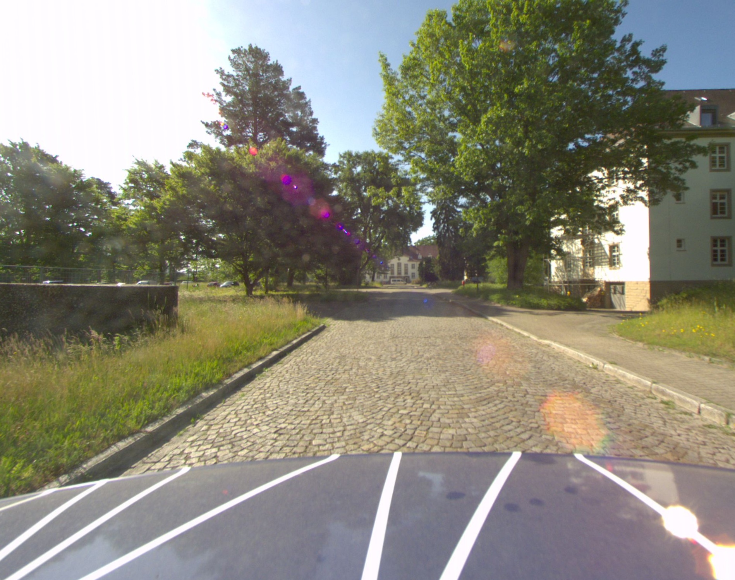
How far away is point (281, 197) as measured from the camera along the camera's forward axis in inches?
1027

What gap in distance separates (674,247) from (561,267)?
1455cm

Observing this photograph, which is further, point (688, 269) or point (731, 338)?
point (688, 269)

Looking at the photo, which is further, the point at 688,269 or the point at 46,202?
the point at 46,202

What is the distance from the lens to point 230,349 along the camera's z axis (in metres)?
7.29

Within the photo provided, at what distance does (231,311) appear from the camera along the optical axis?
34.3ft

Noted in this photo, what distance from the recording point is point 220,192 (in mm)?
24892

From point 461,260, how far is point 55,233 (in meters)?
59.6

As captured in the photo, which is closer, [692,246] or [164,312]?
[164,312]

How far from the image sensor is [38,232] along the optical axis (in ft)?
84.3

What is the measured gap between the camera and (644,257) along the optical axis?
80.8 ft

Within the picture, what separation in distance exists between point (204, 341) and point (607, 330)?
10875 mm

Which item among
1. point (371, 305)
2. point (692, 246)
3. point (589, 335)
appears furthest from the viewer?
point (692, 246)

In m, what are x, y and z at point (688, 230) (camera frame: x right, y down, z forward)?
(23.58, -4.37, 23.58)

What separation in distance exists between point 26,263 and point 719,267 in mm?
48309

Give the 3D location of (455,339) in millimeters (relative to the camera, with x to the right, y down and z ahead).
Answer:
(2424, 1333, 9319)

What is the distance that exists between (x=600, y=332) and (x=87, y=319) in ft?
39.9

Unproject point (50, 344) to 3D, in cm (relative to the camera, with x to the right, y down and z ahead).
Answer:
(-480, 82, 591)

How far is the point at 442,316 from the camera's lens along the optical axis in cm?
1459

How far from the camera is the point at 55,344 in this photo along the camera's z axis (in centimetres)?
602

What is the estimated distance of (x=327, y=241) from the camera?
77.3ft

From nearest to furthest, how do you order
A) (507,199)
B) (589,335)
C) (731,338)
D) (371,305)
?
(731,338)
(589,335)
(507,199)
(371,305)

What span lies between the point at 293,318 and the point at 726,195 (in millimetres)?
32107
